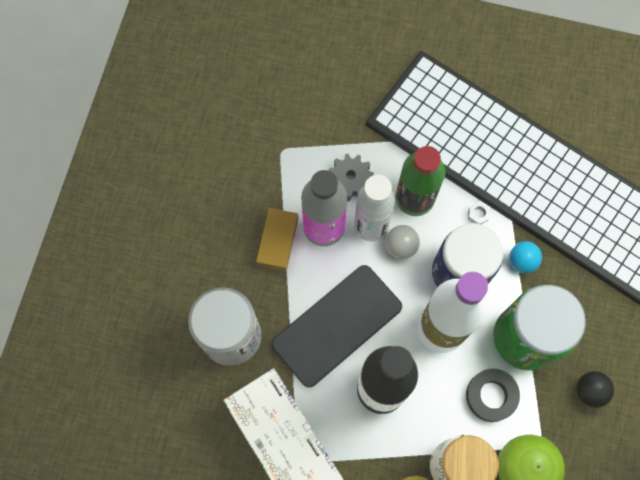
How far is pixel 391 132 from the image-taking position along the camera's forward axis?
1115 mm

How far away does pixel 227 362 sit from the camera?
39.95 inches

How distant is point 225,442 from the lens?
101.9 centimetres

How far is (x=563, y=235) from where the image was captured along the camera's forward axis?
3.516 ft

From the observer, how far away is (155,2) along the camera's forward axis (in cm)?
118.7

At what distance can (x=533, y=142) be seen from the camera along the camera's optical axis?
1.11m

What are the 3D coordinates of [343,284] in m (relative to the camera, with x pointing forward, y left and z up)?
(1.062, -0.029, -0.055)

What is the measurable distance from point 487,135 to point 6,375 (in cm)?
67.6

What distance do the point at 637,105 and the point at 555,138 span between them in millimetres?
129

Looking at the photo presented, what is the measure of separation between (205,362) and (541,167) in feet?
1.61

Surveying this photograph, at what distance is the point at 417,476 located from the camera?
0.97 m

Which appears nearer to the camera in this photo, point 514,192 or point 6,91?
point 514,192

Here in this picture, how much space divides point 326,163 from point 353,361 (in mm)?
261

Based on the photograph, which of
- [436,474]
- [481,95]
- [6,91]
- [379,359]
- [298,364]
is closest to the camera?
[379,359]

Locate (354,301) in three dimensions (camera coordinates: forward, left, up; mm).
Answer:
(1056, -43, -76)

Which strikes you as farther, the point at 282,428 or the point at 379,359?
the point at 282,428

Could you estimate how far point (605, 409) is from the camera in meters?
1.03
